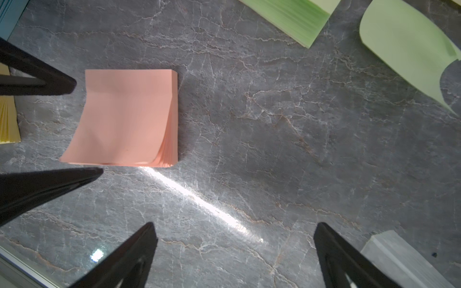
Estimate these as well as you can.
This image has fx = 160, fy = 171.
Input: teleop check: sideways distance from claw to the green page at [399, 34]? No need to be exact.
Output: 130 mm to the right
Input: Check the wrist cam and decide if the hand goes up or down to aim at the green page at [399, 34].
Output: Up
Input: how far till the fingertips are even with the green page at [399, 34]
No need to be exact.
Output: 89 mm
